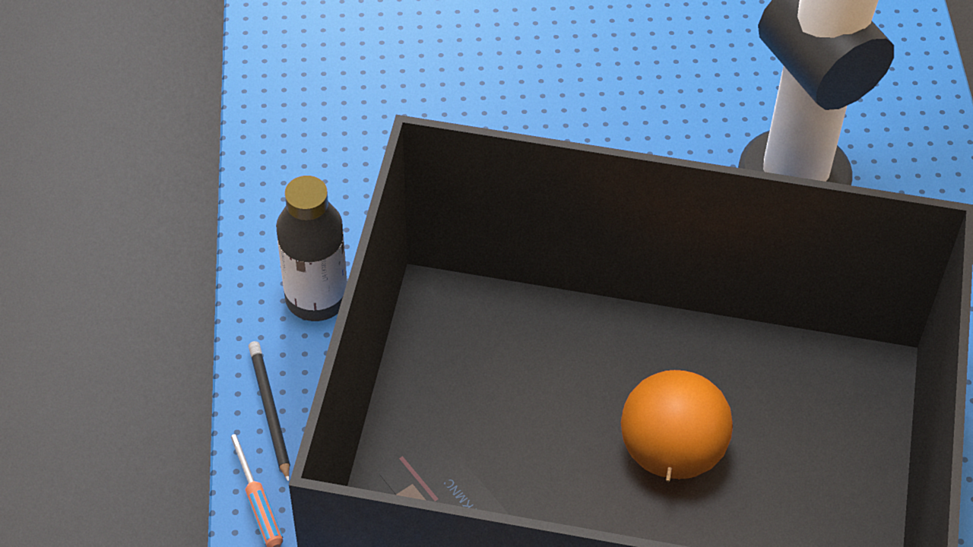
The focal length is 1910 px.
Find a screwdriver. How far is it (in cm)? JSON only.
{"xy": [259, 503], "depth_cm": 132.3}
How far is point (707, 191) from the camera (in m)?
1.32
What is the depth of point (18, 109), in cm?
240.6
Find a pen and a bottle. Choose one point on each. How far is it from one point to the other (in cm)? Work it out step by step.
Pen: at (270, 408), depth ~ 137.3 cm
Bottle: at (311, 251), depth ~ 135.7 cm
Offset across the image ~ 11.7 cm
Depth offset = 137.3 - 135.7 = 1.6 cm
Distance = sqrt(offset across the image**2 + depth offset**2) = sqrt(11.7**2 + 1.6**2) = 11.8 cm
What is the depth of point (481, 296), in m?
1.44
